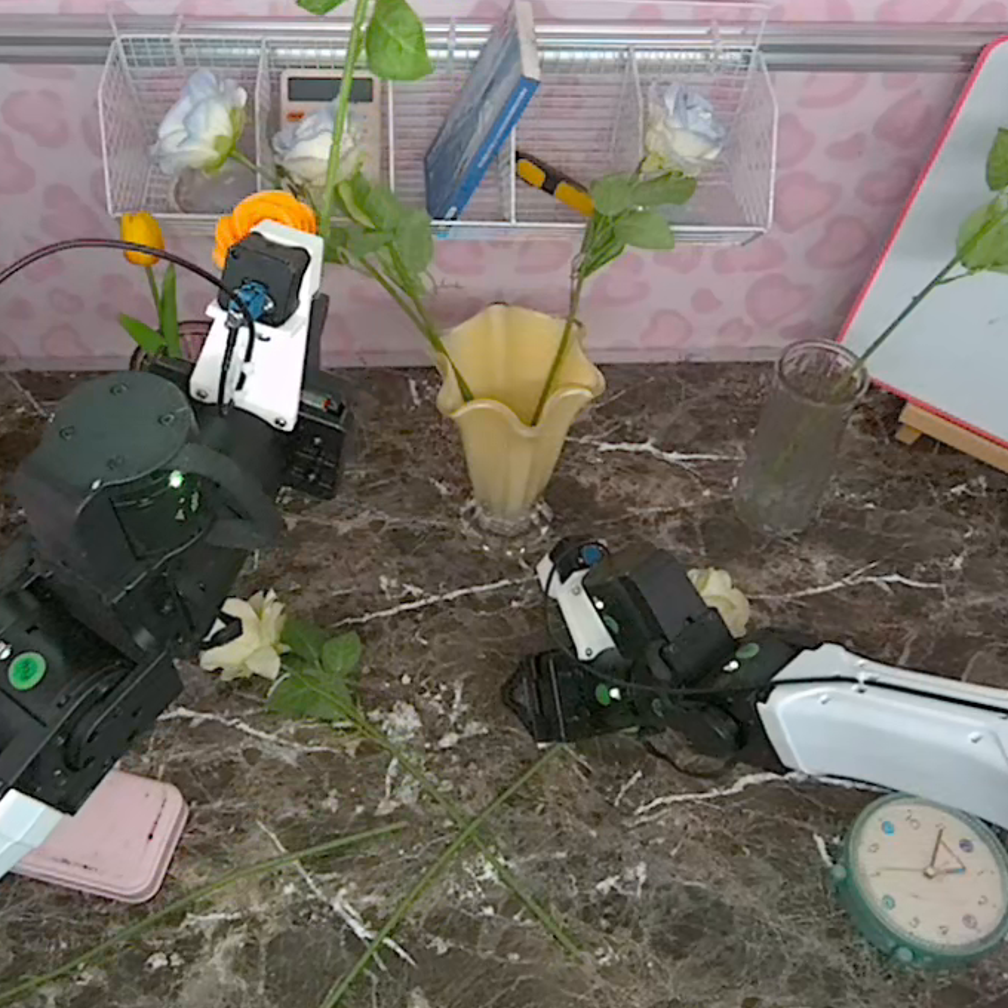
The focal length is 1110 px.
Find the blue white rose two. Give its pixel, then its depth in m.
(684, 131), 0.838 m
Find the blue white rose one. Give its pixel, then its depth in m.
(200, 131), 0.806 m
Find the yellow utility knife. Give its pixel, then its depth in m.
(538, 174), 0.999 m
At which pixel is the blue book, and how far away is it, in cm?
(478, 128), 91.1 cm
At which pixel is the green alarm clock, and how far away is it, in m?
(922, 902), 0.828 m
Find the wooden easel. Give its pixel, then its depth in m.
(992, 460), 1.104 m
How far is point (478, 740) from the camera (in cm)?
94.9
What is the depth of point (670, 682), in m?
0.707
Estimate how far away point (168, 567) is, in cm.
45.6
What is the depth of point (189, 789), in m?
0.920
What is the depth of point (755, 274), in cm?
119.0
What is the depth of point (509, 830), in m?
0.899
